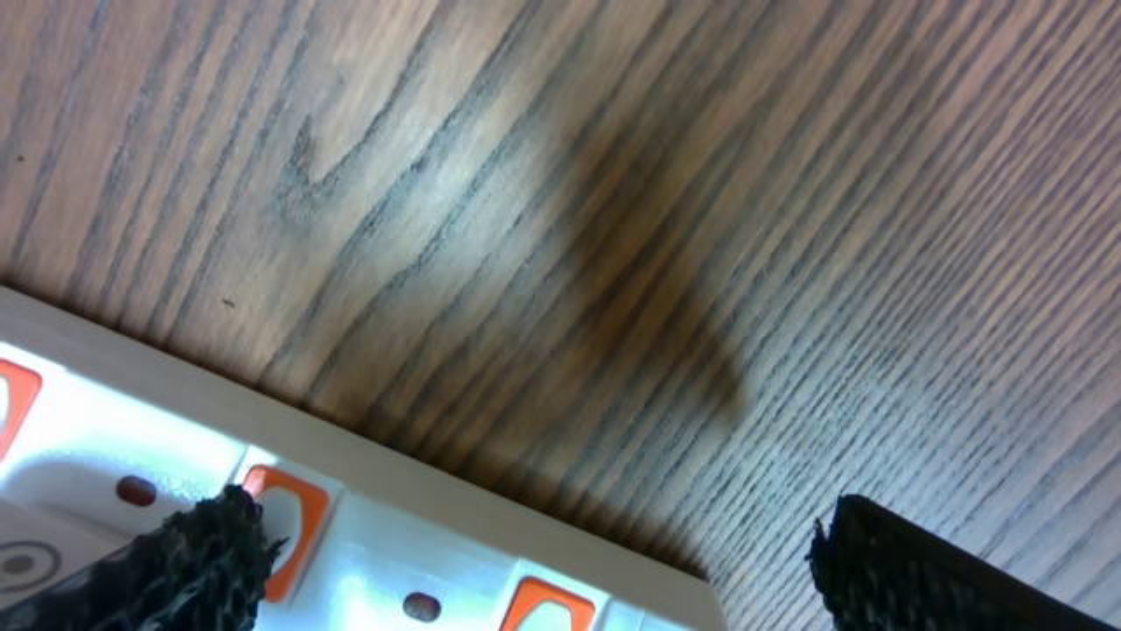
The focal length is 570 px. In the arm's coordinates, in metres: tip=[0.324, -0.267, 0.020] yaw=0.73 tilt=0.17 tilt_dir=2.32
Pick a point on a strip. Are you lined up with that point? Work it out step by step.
Strip: at (421, 517)
Spot straight below the gripper: (555, 442)
Error right in the picture ≈ -0.024 m
Error up in the picture ≈ -0.006 m
Picture right, in the arm's axes = (cos(yaw), sin(yaw)) = (cos(0.73), sin(0.73)) = (0.745, 0.667)
Picture up, in the arm's axes = (-sin(yaw), cos(yaw)) = (-0.667, 0.745)
Move = error right × picture right + error up × picture up = -0.024 × (0.745, 0.667) + (-0.006) × (-0.667, 0.745) = (-0.014, -0.020) m
New position = tip + move = (0.324, -0.267) + (-0.014, -0.020) = (0.310, -0.287) m
Distance to move = √((-0.014)² + (-0.020)²) = 0.024 m
Lined up (within 0.02 m)? 0.024 ≥ 0.02, so no
